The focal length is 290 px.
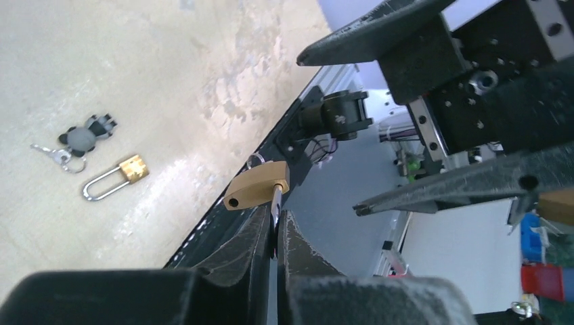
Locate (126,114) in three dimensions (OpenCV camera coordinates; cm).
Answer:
(-21.0, -6.5, 36.8)

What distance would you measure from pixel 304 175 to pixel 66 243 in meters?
0.408

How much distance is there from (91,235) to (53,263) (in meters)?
0.041

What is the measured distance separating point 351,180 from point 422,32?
0.587 meters

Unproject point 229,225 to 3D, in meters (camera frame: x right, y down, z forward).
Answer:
(-0.099, 0.097, 0.467)

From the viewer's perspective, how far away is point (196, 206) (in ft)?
1.415

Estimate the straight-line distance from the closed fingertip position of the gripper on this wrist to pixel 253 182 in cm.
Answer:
2.7

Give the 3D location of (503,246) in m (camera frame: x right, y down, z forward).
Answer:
(1.753, 0.674, 2.373)

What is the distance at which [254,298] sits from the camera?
7.1 centimetres

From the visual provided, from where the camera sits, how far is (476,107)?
0.180m

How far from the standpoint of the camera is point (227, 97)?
487mm

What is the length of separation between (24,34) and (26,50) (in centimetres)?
1.6

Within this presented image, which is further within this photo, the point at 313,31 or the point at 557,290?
the point at 557,290

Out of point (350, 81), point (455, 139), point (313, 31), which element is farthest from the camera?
point (350, 81)

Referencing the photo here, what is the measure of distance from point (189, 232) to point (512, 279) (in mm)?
2681

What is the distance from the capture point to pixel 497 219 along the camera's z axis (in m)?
2.542

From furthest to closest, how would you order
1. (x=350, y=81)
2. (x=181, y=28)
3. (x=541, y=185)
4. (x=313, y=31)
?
(x=350, y=81)
(x=313, y=31)
(x=181, y=28)
(x=541, y=185)

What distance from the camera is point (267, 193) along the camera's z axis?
16.5cm

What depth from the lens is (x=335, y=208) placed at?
68.6 cm

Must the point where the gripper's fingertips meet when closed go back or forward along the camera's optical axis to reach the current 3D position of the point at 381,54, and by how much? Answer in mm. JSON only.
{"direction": "forward", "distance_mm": 41}

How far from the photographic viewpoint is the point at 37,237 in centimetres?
29.6

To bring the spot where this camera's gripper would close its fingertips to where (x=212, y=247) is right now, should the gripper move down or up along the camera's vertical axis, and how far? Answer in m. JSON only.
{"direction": "down", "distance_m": 0.101}

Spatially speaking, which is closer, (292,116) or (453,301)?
(453,301)

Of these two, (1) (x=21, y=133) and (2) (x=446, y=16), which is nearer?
(1) (x=21, y=133)

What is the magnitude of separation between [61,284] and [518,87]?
195 millimetres

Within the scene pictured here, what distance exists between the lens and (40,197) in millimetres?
300

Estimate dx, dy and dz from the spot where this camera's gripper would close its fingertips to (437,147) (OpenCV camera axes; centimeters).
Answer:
(10.7, -3.6, 4.8)
